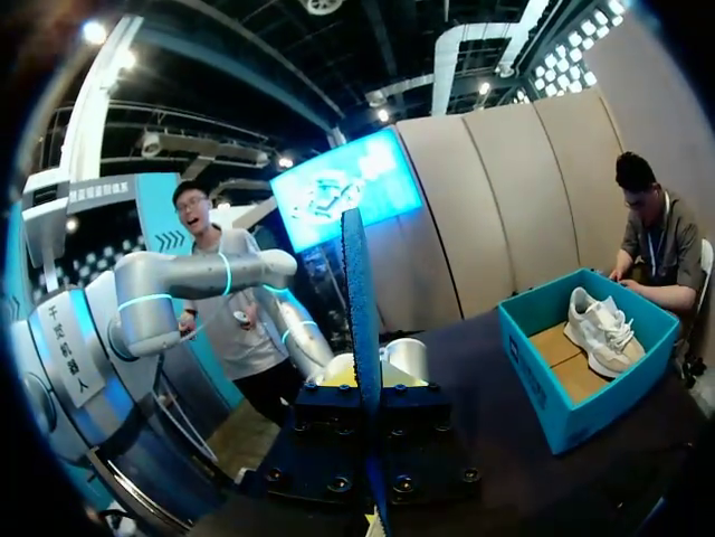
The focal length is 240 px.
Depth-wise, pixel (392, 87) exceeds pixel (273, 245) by 5.4 feet.
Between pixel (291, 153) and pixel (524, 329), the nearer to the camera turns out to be pixel (524, 329).
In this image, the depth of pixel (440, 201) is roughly 5.6 feet.
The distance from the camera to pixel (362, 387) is 0.3 feet.
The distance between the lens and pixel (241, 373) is 3.1 feet.
